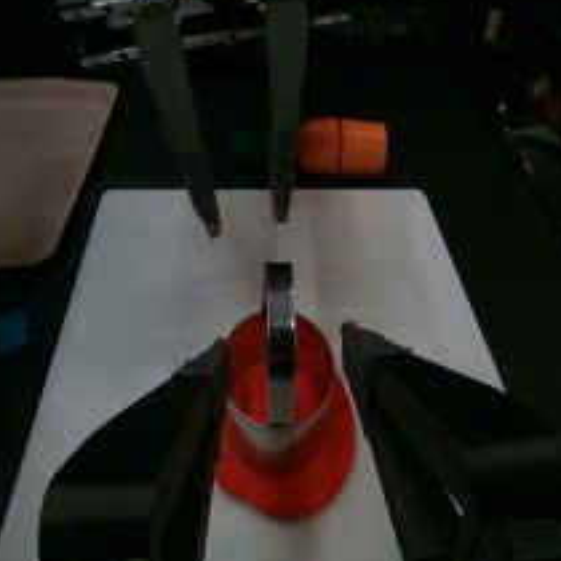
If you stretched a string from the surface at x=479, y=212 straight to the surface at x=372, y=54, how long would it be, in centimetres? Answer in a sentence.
The distance of the surface at x=479, y=212 from the surface at x=372, y=54 is about 24.8 centimetres.
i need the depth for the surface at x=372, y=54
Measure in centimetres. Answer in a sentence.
The distance between the camera and the surface at x=372, y=54 comes out to 52.2 centimetres.
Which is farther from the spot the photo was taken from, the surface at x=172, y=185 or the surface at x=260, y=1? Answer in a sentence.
In this photo, of the surface at x=172, y=185 and the surface at x=260, y=1, the more distant one is the surface at x=172, y=185.
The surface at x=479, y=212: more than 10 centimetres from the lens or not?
Yes
